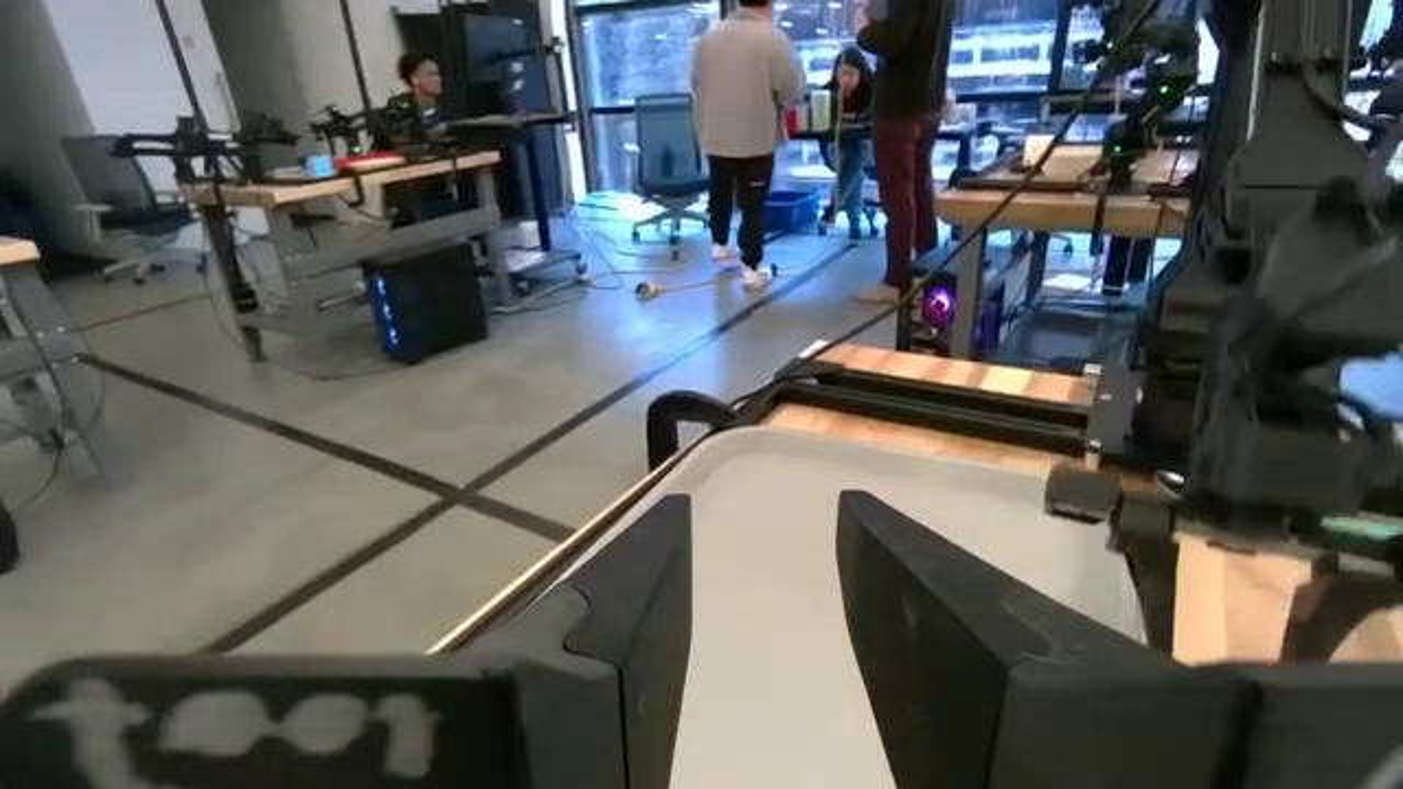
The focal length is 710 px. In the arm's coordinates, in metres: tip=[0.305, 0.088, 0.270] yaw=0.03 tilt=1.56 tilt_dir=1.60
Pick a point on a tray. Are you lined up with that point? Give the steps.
Tray: pixel (777, 730)
Going straight down, the gripper lands: below the image
Offset right in the image ~ 0.022 m
Offset up in the image ~ 0.211 m
Image right, in the arm's axes = (cos(yaw), sin(yaw)) = (cos(0.03), sin(0.03)) = (1.000, 0.030)
Image up, in the arm's axes = (-sin(yaw), cos(yaw)) = (-0.030, 1.000)
Move = offset right * image right + offset up * image up = 0.022 * (1.000, 0.030) + 0.211 * (-0.030, 1.000) = (0.016, 0.212) m
New position = tip + move = (0.305, 0.088) + (0.016, 0.212) = (0.321, 0.300) m
Distance to move = sqrt(0.016**2 + 0.212**2) = 0.213 m
Lined up (within 0.02 m)? 0.213 >= 0.02, so no
